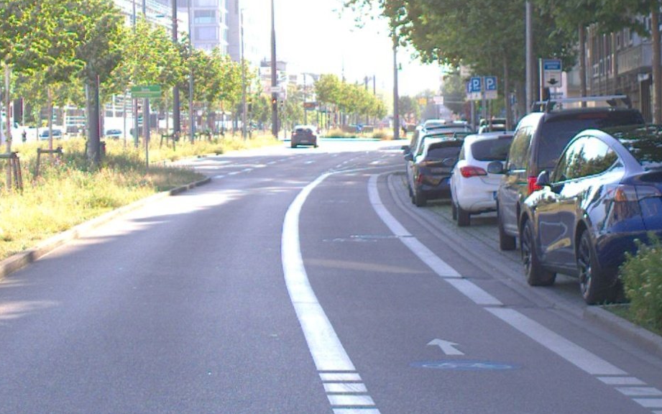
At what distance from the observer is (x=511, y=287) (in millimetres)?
25668

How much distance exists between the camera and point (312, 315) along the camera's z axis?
2118cm

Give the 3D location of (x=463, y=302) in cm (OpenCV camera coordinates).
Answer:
(125, 89, 2346)

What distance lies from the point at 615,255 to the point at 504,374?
22.3 feet

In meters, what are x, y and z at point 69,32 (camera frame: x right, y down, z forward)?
(-5.23, -3.46, 49.03)

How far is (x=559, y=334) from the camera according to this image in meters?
19.4

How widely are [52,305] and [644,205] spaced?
5342 mm

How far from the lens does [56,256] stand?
97.1 ft

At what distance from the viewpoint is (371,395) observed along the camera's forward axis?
567 inches

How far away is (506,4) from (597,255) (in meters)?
35.4

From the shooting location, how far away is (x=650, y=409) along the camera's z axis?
13880mm

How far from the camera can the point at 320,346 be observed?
17870 millimetres

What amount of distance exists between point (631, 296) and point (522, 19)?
35.2 m

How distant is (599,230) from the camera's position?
75.6ft

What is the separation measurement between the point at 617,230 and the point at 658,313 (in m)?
2.89

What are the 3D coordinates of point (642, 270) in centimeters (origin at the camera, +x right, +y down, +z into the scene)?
(250, 51, 1999)

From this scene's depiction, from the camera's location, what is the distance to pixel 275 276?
88.7 ft

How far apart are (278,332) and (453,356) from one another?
230 centimetres
